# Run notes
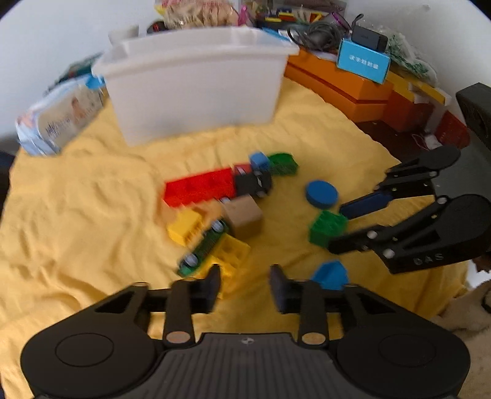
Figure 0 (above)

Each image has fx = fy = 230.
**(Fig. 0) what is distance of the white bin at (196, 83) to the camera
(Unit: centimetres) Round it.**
25 centimeters.

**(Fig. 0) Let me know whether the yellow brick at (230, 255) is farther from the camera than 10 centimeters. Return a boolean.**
True

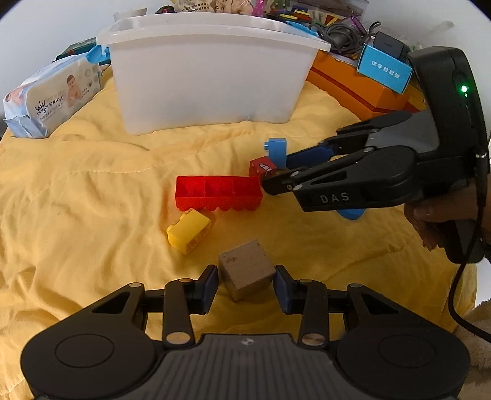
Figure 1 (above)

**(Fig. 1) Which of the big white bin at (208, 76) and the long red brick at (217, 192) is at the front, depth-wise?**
The long red brick.

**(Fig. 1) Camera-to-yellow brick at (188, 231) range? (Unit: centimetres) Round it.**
17 centimeters.

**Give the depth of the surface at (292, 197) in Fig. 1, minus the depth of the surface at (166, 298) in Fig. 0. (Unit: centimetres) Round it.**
14 centimeters.

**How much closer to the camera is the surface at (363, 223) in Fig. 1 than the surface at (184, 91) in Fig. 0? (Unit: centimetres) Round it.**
4 centimeters.

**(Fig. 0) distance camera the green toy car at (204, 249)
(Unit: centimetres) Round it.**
18 centimeters.

